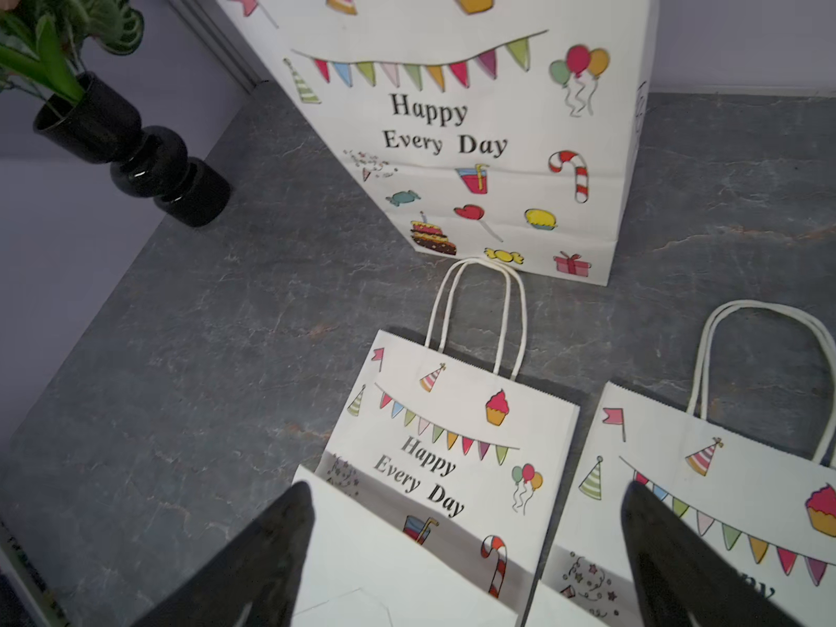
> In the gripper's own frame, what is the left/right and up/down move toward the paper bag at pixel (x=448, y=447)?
left: 1.5 cm and down: 15.3 cm
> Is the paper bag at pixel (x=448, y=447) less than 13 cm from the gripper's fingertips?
no
